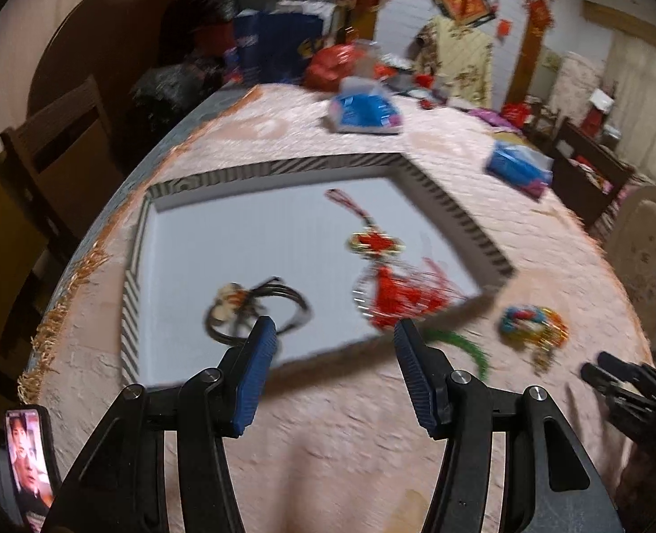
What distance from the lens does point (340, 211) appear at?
301 millimetres

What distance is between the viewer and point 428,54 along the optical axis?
196.5 cm

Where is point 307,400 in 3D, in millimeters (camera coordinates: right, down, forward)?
(-14, 90, 170)

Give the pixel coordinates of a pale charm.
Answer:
[232, 297]

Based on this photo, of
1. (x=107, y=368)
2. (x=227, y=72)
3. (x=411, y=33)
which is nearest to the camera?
(x=107, y=368)

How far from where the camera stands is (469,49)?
1.884 metres

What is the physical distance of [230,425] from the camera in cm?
6.3

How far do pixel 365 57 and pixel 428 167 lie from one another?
16.73 inches

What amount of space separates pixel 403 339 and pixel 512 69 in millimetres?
3700

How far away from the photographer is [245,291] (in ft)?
0.709

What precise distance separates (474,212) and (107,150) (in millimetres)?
925

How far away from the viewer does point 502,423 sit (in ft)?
0.203

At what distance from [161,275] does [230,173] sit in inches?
5.39

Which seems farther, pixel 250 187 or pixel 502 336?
pixel 250 187

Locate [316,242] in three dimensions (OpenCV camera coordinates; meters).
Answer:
(-0.011, -0.023, 0.266)

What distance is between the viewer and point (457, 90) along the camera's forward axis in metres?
2.242

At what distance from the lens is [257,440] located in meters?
0.148

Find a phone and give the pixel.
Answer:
[27,458]

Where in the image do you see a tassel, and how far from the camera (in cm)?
(378,244), 26.6 cm

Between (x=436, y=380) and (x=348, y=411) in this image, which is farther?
(x=348, y=411)
